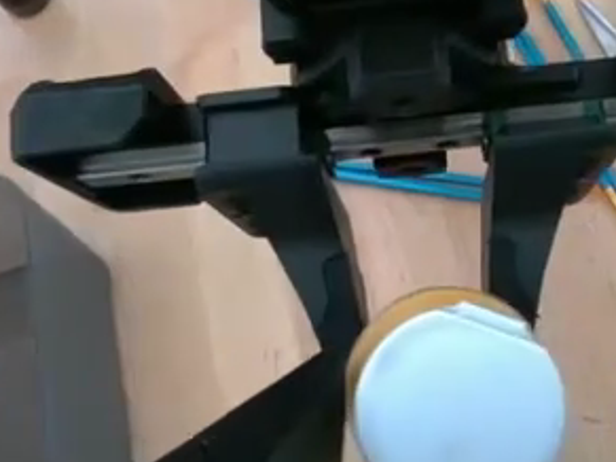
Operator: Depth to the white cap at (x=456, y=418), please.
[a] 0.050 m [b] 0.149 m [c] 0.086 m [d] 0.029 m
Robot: c
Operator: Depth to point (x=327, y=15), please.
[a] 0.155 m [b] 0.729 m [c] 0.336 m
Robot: a
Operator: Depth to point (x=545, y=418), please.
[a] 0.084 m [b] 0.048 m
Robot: a
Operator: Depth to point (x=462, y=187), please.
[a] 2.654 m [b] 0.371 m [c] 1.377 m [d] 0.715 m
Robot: b
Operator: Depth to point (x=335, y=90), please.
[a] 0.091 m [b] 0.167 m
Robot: b
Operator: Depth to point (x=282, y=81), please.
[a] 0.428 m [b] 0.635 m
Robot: a
